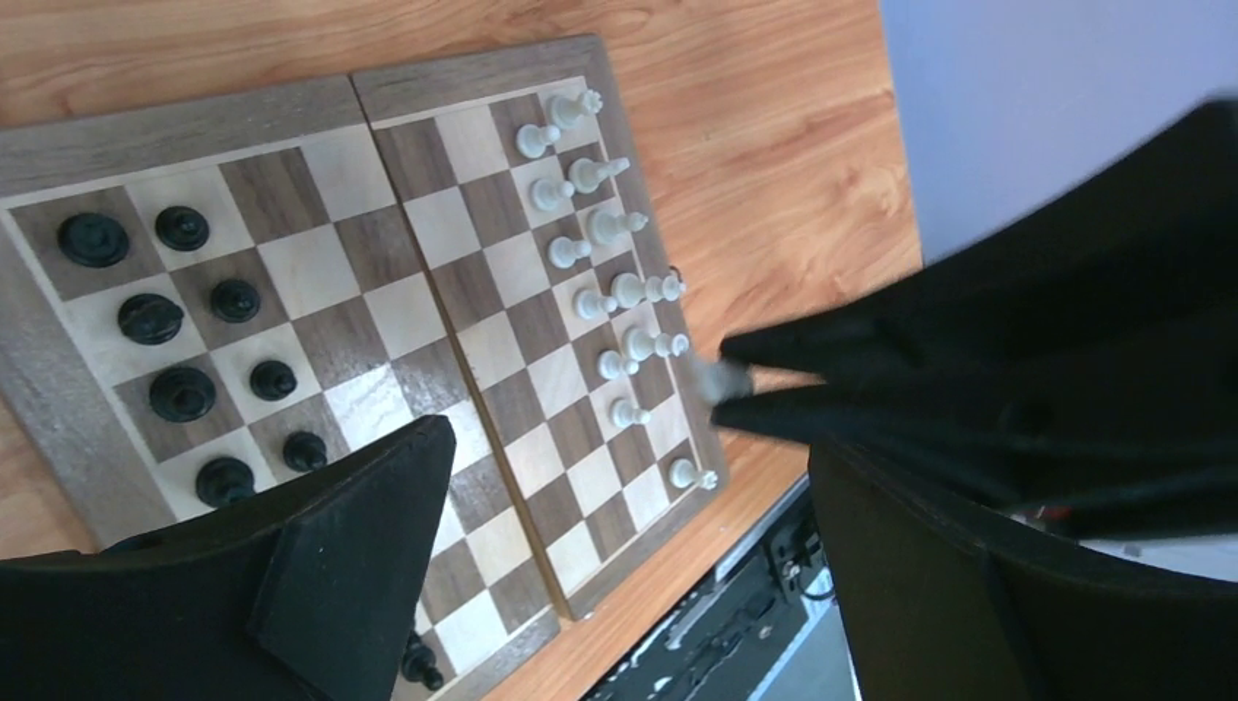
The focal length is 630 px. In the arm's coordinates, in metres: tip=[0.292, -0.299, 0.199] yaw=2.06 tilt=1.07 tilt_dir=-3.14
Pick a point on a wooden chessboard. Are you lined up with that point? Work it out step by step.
Wooden chessboard: at (354, 175)
Where the gripper would land if it went straight down: (390, 398)
Gap right in the picture ≈ -0.019 m
Gap up in the picture ≈ 0.092 m
Picture right, in the arm's axes = (cos(yaw), sin(yaw)) = (cos(2.06), sin(2.06)) = (-0.470, 0.883)
Picture up, in the arm's axes = (-sin(yaw), cos(yaw)) = (-0.883, -0.470)
Move = gap right × picture right + gap up × picture up = -0.019 × (-0.470, 0.883) + 0.092 × (-0.883, -0.470) = (-0.072, -0.060) m
Goal = tip + move = (0.292, -0.299) + (-0.072, -0.060) = (0.220, -0.359) m
Distance to move = √((-0.072)² + (-0.060)²) = 0.094 m
Lined up (within 0.02 m)? 0.094 ≥ 0.02, so no
